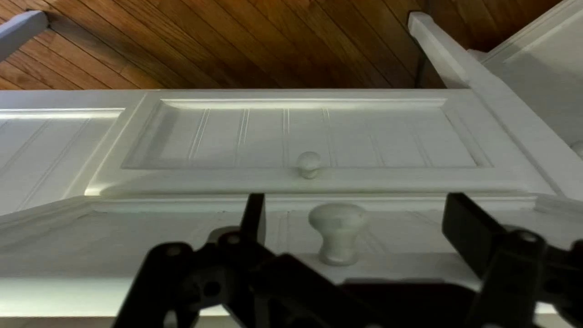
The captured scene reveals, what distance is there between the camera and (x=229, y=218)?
0.312 meters

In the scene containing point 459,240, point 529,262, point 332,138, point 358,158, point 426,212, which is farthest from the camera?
point 332,138

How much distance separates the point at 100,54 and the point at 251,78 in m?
0.425

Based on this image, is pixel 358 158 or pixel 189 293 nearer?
pixel 189 293

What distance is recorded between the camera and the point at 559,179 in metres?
0.378

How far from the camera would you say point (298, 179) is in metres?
0.359

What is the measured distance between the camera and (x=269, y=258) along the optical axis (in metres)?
0.099

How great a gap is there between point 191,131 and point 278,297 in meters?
0.393

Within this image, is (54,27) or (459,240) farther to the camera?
(54,27)

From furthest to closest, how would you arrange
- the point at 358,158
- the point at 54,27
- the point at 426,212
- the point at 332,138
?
the point at 54,27, the point at 332,138, the point at 358,158, the point at 426,212

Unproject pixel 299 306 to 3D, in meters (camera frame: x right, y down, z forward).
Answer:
(0.001, 0.034, 0.080)

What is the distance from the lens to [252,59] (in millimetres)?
974

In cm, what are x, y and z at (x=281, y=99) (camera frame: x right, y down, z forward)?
(-1.8, -10.0, 49.8)

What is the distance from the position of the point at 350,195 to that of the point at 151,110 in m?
0.308

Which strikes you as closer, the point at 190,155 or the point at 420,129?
the point at 190,155

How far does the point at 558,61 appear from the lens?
2.345 feet

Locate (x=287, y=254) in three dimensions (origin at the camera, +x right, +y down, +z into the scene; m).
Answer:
(-0.002, 0.026, 0.099)

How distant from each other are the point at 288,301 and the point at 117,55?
3.465 feet

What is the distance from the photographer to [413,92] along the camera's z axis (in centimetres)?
52.0

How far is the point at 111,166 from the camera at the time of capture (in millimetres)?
376

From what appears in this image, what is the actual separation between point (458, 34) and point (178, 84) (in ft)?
2.738

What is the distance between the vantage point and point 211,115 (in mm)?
481

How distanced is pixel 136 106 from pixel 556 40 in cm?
87.7
